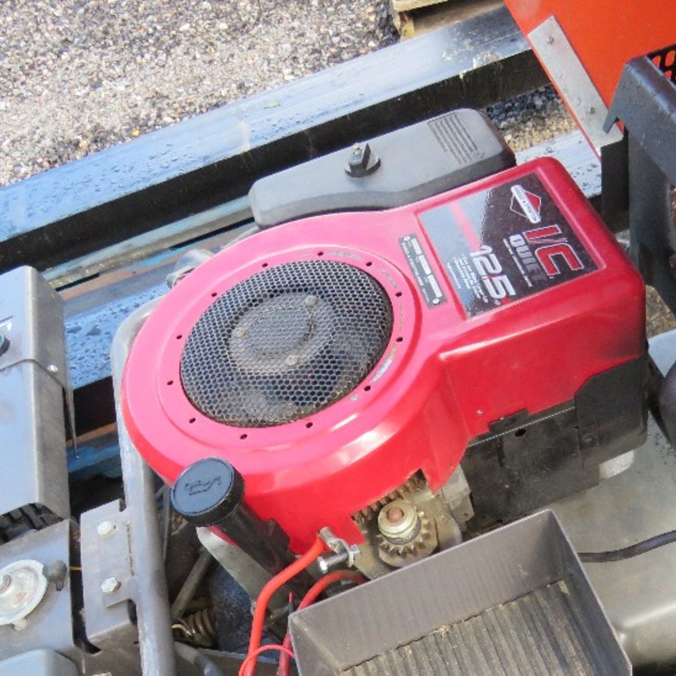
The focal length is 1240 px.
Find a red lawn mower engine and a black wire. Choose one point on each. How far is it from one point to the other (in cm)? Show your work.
Red lawn mower engine: pixel (393, 352), depth ≈ 90.5 cm
Black wire: pixel (656, 542), depth ≈ 97.9 cm
Gap across the image ≈ 24.7 cm
Depth gap = 97.9 − 90.5 = 7.4 cm
Distance = √(gap across the image² + depth gap²) = √(24.7² + 7.4²) = 25.8 cm
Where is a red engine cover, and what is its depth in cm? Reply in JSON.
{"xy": [441, 359], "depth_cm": 90.3}
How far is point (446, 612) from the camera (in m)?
0.982
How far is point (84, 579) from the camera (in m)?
1.005
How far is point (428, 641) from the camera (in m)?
0.994
